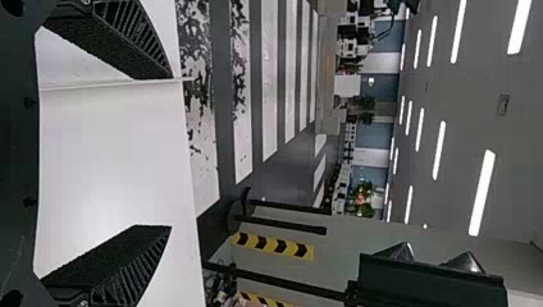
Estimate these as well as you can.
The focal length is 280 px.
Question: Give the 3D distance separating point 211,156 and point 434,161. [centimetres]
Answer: roughly 549.1 cm

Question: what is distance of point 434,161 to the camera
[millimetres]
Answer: roughly 5966 mm

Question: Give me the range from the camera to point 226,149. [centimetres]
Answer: roughly 243.2 cm

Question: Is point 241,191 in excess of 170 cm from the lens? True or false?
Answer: true

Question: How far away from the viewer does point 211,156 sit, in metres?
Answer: roughly 2.206 m

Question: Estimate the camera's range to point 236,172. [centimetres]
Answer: roughly 266.3 cm

